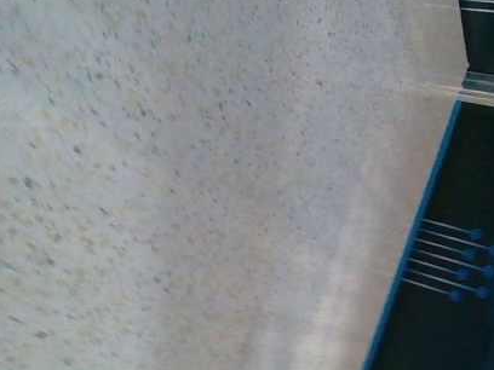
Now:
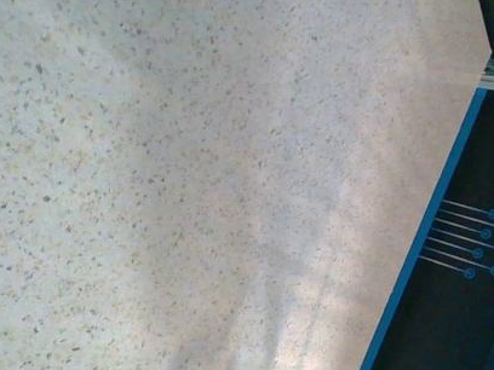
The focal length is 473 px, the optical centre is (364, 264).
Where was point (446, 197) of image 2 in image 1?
[426, 216]
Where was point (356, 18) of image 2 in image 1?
[358, 54]
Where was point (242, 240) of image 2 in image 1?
[248, 314]
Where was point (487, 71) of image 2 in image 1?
[464, 84]
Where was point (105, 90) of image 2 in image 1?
[106, 189]
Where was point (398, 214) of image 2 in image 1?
[387, 245]
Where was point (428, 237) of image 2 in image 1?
[410, 259]
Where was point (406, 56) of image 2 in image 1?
[399, 84]
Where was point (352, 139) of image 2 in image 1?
[351, 181]
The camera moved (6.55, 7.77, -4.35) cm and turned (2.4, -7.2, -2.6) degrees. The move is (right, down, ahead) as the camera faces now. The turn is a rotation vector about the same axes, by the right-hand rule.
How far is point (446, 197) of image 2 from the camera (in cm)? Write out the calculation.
Same point in image 1: (426, 216)
Lens distortion: small
Without the rotation = (426, 216) rotated by (-2.4, 7.2, 2.6) degrees = (489, 239)
Shift in x = 489 - 446 = 43 px
Pixels from centre = 489 - 364 = 125 px
Depth = (focal length * move right - pixels from centre * move ahead) / shift = (473 * 6.55 - 125 * (-4.35)) / 43 = (3098.15 - (-543.75)) / 43 = 3641.9 / 43 = 84.7 cm
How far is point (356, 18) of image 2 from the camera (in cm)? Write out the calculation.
Same point in image 1: (358, 54)
Lens distortion: small
Without the rotation = (358, 54) rotated by (-2.4, 7.2, 2.6) degrees = (426, 77)
Shift in x = 426 - 356 = 70 px
Pixels from centre = 426 - 364 = 62 px
Depth = (focal length * move right - pixels from centre * move ahead) / shift = (473 * 6.55 - 62 * (-4.35)) / 70 = (3098.15 - (-269.7)) / 70 = 3367.85 / 70 = 48.1 cm
